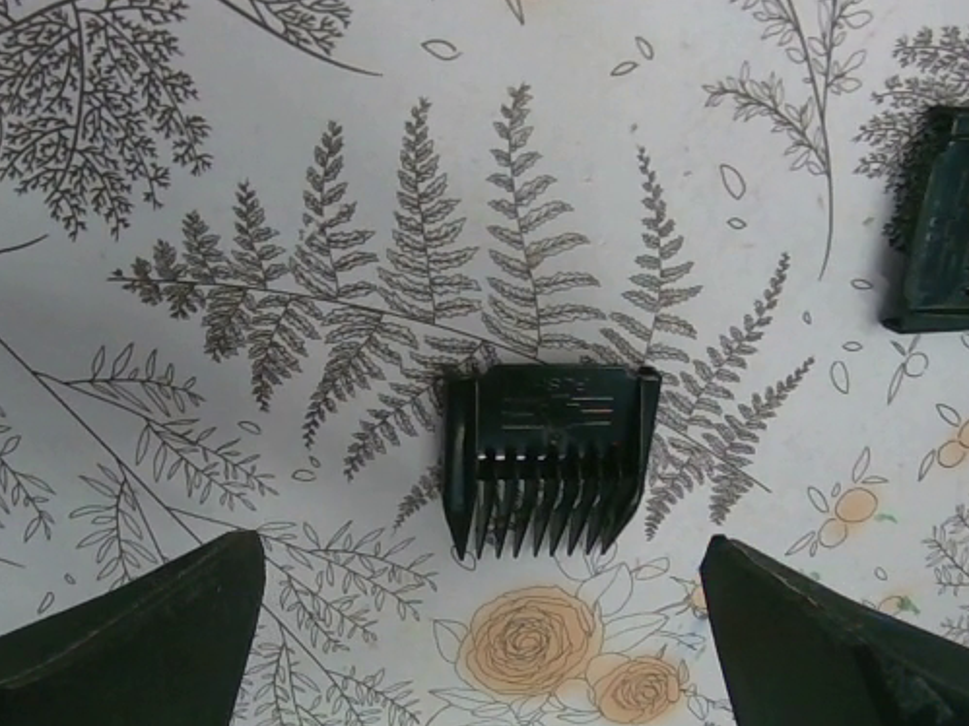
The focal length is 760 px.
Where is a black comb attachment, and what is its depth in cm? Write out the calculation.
Pixel: (546, 441)
Edge pixels: (445, 461), (647, 461)
Apparent size = 647 - 445 = 202 px
Real size ~ 4.8 cm
Depth = focal length * real size / apparent size = 760 * 4.8 / 202 = 18.1 cm
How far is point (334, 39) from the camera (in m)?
0.140
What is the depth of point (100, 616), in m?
0.099
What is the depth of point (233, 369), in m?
0.165
